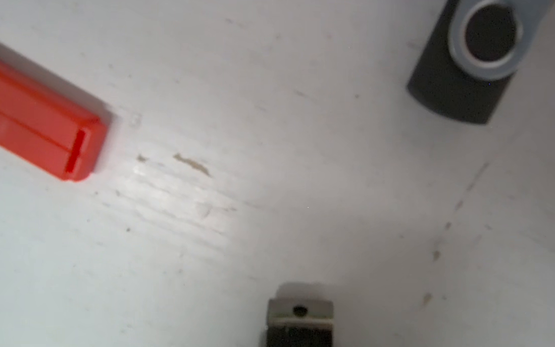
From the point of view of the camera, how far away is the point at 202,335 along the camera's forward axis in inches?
3.82

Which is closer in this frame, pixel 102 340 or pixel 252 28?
pixel 252 28

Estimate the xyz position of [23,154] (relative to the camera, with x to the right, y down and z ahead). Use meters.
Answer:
(-0.061, -0.004, 0.084)

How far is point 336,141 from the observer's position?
82mm

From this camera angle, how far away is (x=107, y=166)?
0.290 feet

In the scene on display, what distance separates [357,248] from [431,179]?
0.025 meters

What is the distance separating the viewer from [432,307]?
3.53 inches

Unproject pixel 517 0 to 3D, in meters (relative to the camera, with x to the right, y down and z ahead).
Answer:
(0.048, -0.032, 0.066)

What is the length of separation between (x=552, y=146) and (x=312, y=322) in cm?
7.0

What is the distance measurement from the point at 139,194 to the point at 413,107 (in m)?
0.071

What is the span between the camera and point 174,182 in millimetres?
88

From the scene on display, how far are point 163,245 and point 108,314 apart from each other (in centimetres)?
2.7

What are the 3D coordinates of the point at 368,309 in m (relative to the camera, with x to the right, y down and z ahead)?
(0.025, 0.034, 0.091)

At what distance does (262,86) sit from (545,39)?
0.064 meters

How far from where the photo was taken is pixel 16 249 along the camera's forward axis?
0.096 meters

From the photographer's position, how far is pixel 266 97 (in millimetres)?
81

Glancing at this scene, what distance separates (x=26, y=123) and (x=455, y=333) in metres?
0.120

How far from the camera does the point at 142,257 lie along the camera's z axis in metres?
0.093

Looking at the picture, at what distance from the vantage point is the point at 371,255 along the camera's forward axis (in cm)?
8.8
